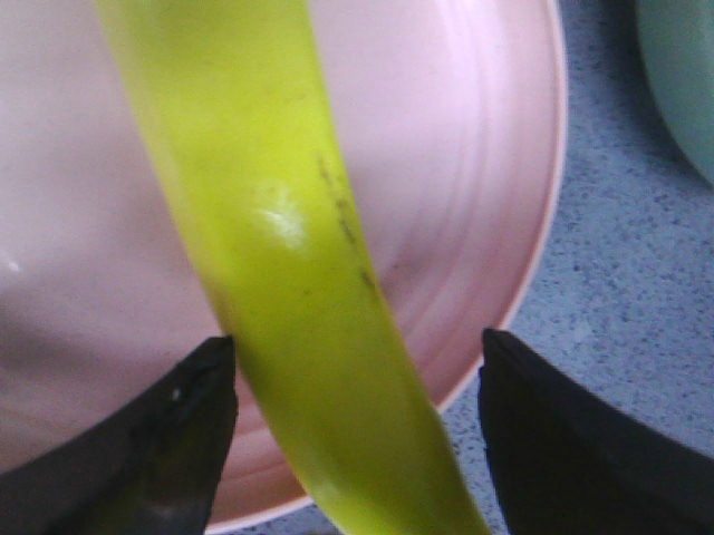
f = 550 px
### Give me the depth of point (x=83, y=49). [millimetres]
Close to 127 mm.

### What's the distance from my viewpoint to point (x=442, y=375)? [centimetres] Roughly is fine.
Its depth is about 16 cm.

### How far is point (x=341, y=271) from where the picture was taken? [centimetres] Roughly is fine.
12 cm or so.

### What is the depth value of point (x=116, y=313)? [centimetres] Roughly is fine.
13 cm, roughly.

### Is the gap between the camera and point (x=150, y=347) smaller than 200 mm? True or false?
true

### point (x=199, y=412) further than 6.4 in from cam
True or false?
false

